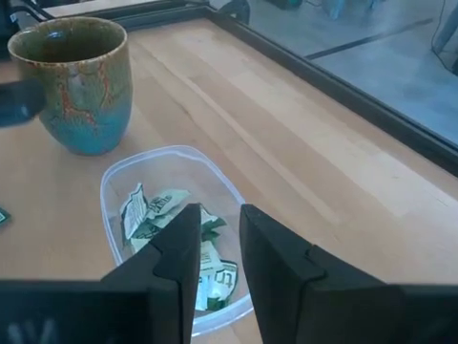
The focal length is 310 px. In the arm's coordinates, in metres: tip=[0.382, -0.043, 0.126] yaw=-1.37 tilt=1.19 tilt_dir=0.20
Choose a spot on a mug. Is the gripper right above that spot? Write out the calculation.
Mug: pixel (72, 81)
Where the gripper would land: (212, 325)
Offset right in the picture ~ -0.106 m
Offset up in the picture ~ 0.160 m
Picture right, in the arm's axes = (cos(yaw), sin(yaw)) = (cos(-1.37), sin(-1.37)) = (0.199, -0.980)
Picture up, in the arm's axes = (-sin(yaw), cos(yaw)) = (0.980, 0.199)
Move = offset right * picture right + offset up * picture up = -0.106 * (0.199, -0.980) + 0.160 * (0.980, 0.199) = (0.136, 0.136) m
Goal = tip + move = (0.382, -0.043) + (0.136, 0.136) = (0.518, 0.093) m
Distance to move = sqrt(0.136**2 + 0.136**2) = 0.192 m
Lined up (within 0.02 m)? 0.192 >= 0.02, so no
